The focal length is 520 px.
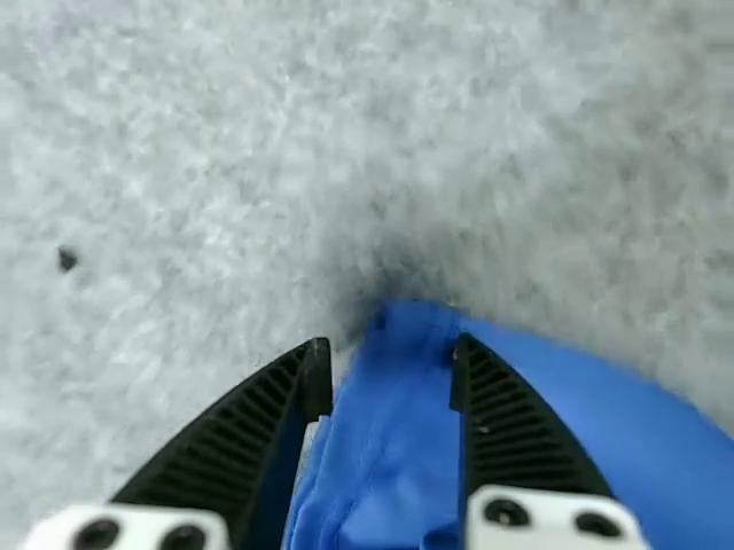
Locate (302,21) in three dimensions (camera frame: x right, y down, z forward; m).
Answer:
(-0.009, -0.044, 0.093)

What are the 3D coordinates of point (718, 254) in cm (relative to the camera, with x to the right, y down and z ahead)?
(8.2, -0.3, 11.7)

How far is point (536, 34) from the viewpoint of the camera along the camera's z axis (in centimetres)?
9.4

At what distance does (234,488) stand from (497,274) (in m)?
0.07

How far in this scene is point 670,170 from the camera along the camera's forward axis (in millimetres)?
108

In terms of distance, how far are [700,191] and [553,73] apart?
0.140 feet

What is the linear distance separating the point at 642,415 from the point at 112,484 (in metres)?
0.14

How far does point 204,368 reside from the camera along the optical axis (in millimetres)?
131

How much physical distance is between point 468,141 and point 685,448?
9.3 cm

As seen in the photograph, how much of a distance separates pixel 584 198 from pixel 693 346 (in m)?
0.05

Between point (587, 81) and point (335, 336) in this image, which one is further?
point (335, 336)

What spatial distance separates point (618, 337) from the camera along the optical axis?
128 millimetres

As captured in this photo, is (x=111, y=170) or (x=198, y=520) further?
(x=111, y=170)

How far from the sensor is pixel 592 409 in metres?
0.13

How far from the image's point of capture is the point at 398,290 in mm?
121

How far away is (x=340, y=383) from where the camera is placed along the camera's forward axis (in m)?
0.13

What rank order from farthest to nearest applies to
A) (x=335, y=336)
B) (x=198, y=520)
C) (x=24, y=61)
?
1. (x=335, y=336)
2. (x=24, y=61)
3. (x=198, y=520)

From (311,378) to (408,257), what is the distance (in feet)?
0.11

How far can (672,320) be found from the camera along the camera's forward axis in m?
0.13

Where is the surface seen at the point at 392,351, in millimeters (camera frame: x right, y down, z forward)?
(9, 20, 124)

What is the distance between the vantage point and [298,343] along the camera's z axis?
0.13 m

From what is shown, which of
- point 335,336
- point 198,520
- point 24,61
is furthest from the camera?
point 335,336
